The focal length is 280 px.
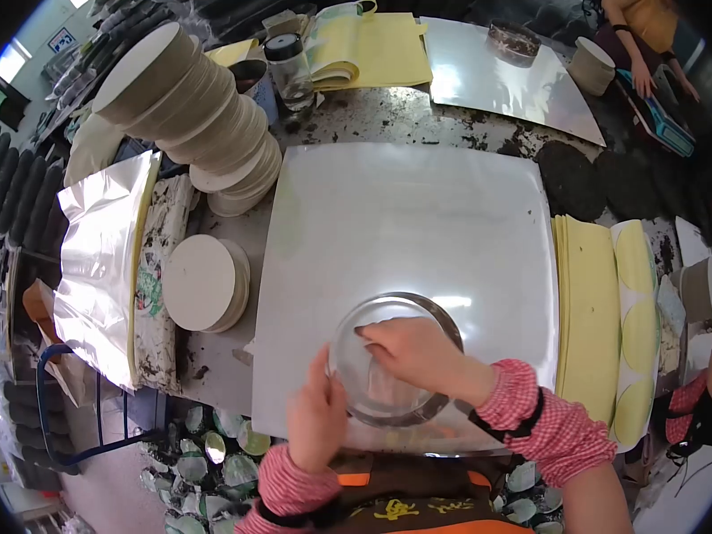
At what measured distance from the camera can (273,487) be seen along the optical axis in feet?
0.75

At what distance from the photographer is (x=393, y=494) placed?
0.30m

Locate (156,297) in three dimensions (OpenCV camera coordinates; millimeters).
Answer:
(-372, 53, 412)

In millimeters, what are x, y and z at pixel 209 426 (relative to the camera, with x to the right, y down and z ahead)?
(-681, 730, 979)

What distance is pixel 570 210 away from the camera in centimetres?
42.4

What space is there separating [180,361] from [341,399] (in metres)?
0.37

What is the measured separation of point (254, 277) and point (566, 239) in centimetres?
57.1

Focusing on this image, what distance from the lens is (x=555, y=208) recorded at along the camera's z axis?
0.43 m

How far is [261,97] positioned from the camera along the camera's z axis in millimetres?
452

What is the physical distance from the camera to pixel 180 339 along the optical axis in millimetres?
448

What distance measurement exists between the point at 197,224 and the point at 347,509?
0.59m

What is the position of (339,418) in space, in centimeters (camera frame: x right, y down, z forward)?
(-1.8, 16.6, 26.9)

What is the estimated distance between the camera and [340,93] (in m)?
0.55

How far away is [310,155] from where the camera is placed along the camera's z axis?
1.745 feet

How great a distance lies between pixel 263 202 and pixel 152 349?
1.176ft

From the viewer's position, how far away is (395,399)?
441 millimetres
